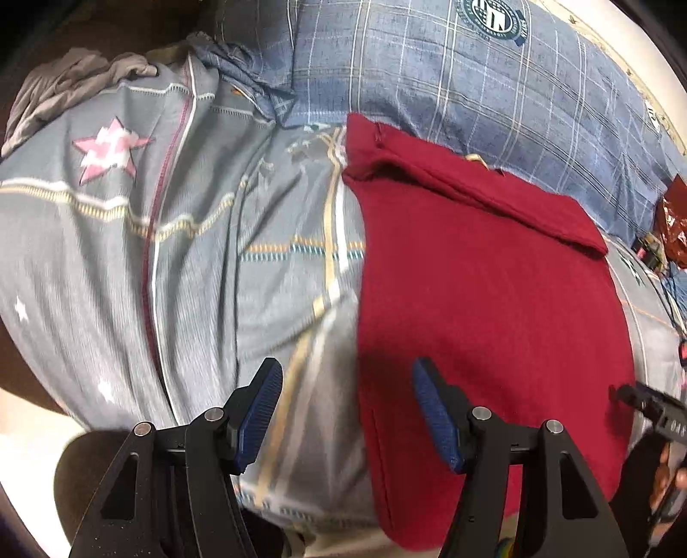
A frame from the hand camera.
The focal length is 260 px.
the camera and the blue plaid pillow located at (429,77) more than 100 mm apart? True or false?

True.

Work out how far the dark red garment located at (493,300) is from the camera's viewpoint. Measure in millimetres.

The camera sees the dark red garment located at (493,300) at a depth of 183 mm.

